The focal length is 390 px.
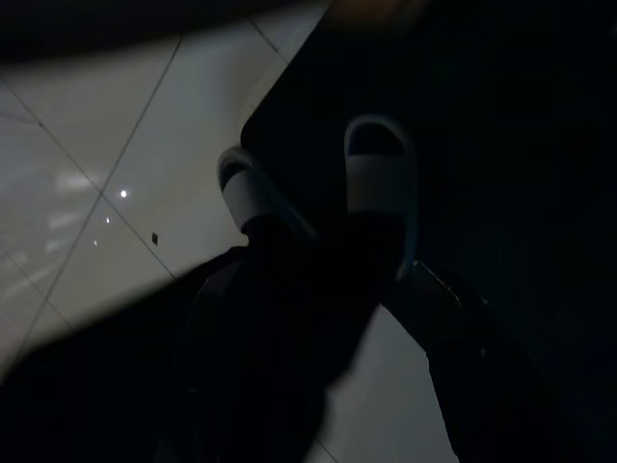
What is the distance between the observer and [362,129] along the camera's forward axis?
1.486ft

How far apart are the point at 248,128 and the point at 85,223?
511 millimetres

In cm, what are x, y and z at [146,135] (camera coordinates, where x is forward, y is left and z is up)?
(70.8, 29.8, 17.6)

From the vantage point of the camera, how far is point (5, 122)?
85.8cm

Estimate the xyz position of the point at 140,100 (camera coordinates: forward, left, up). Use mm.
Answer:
(673, 294, 228)

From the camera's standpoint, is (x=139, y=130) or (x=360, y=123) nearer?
(x=360, y=123)

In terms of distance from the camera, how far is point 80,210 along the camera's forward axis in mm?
845

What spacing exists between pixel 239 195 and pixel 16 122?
681mm

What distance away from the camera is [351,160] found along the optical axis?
0.436 meters

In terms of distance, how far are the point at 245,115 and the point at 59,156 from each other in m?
0.512

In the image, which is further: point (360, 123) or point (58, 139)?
point (58, 139)

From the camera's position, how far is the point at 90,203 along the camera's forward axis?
2.719ft

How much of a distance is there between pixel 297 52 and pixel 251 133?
5.08 inches

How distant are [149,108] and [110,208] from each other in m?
0.258

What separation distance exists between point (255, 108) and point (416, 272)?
0.491m

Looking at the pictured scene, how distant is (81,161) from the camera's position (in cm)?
80.5

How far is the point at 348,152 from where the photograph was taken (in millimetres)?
454

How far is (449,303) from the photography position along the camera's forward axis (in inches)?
3.51

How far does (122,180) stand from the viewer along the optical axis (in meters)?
0.781

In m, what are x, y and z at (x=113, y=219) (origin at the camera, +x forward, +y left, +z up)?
(0.813, 0.411, 0.027)
